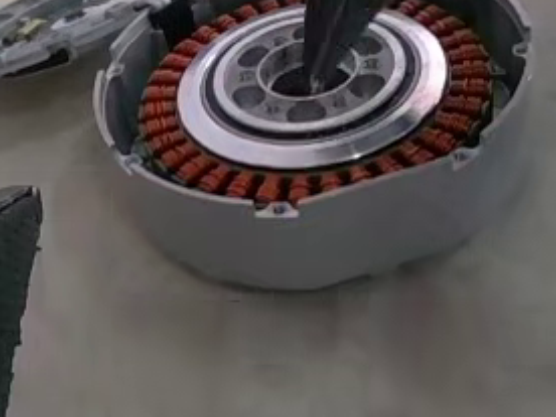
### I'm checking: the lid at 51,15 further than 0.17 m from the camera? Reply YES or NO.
YES

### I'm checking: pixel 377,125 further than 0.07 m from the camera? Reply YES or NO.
YES

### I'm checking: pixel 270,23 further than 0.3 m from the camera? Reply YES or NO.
NO

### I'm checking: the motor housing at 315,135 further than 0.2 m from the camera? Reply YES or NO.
NO

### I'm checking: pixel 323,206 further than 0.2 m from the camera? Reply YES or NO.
NO

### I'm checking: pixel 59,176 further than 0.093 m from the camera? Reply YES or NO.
YES

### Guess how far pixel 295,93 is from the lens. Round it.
Its depth is about 0.17 m.

